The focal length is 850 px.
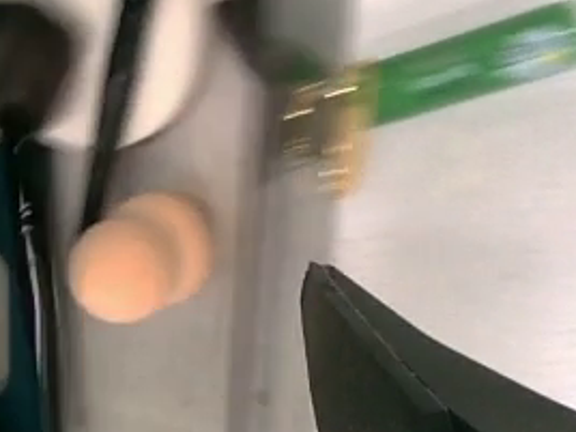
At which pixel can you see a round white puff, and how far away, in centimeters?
(91, 65), 28.5 centimeters

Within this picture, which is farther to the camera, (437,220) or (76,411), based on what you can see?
(76,411)

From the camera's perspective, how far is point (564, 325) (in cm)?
27.4

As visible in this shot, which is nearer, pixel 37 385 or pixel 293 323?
pixel 293 323

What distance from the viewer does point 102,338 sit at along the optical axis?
336 millimetres

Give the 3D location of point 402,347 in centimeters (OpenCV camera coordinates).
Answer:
(1.4, 1.6, 10.7)

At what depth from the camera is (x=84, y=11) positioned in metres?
0.280

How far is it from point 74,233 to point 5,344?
0.064 metres

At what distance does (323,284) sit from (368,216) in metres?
0.155

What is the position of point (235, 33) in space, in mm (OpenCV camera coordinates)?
(-18, -61, 281)

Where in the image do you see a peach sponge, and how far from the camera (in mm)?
[142, 256], 263 mm

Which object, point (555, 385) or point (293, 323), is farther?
point (293, 323)

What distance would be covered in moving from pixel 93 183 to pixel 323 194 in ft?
0.264

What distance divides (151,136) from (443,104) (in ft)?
0.349

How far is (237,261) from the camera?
307 millimetres

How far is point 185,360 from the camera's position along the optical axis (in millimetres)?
325

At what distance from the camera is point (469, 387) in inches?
3.71

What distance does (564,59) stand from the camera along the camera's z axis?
24.6 centimetres

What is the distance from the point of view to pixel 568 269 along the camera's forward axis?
0.270m

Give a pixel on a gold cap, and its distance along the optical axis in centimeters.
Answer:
[344,132], 23.6 centimeters
